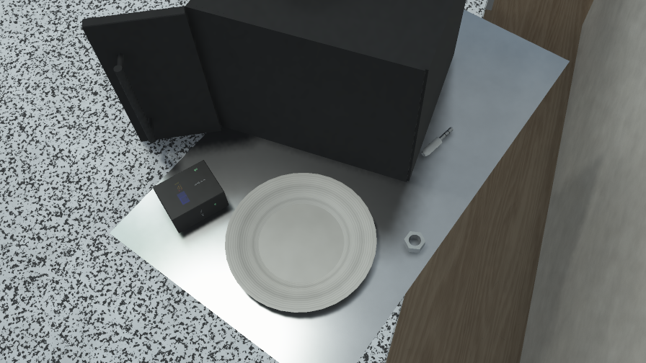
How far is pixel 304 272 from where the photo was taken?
883 millimetres

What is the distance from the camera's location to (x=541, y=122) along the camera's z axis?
1.929 meters

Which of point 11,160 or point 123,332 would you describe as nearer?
point 123,332

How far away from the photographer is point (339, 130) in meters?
0.897

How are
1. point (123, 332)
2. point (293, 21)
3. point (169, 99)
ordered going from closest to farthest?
point (293, 21), point (123, 332), point (169, 99)

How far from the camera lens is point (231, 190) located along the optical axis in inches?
37.54

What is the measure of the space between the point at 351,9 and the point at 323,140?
22.0 centimetres

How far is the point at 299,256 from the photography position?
0.895 m

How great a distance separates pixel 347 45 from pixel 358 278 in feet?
1.023

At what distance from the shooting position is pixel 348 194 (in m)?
0.927

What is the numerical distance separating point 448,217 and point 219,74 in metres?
0.378

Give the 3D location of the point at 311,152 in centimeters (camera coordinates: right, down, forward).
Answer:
(-1.8, -4.4, 97.8)

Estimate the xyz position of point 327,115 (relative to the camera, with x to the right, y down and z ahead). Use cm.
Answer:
(0.6, -8.9, 87.5)

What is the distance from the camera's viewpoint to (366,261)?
0.877 meters

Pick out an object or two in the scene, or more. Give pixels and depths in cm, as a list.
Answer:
- nut [416,236]: 89.9 cm
- plate [301,242]: 90.5 cm
- box [191,196]: 90.2 cm
- plug [435,143]: 96.8 cm

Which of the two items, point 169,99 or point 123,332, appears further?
point 169,99

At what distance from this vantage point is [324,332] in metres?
0.847

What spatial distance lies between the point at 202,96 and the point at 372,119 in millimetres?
251
